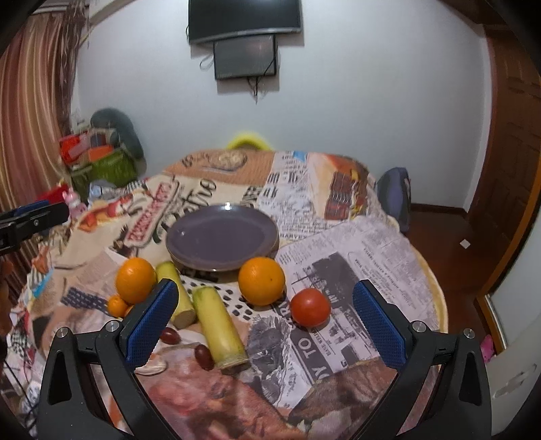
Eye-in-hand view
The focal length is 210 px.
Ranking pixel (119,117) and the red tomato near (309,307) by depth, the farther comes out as pixel (119,117).
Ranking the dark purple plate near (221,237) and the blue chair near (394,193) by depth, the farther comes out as the blue chair.
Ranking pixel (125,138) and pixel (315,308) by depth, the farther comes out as pixel (125,138).
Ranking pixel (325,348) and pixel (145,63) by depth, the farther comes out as pixel (145,63).
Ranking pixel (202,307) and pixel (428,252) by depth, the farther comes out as pixel (428,252).
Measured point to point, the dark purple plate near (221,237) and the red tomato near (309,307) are 20.6 cm apart.
